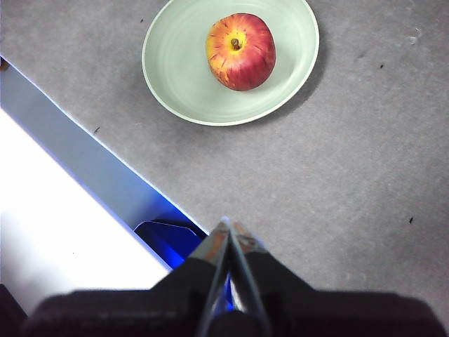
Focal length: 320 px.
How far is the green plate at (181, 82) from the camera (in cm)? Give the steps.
Actual size ~ 19.1 cm
Edge pixels: (142, 62), (314, 62)
Size in the image = 314 - 142 = 172 px
Depth = focal length * actual size / size in the image = 320 * 19.1 / 172 = 35.5 cm
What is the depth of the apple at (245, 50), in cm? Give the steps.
Actual size ~ 6.7 cm
Edge pixels: (207, 58), (274, 45)
Size in the image = sqrt((274 - 207)**2 + (58 - 45)**2) = 68 px
Depth = focal length * actual size / size in the image = 320 * 6.7 / 68 = 31.5 cm
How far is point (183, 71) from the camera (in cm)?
38.2
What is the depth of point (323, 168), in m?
0.320
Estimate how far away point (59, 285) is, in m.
0.346
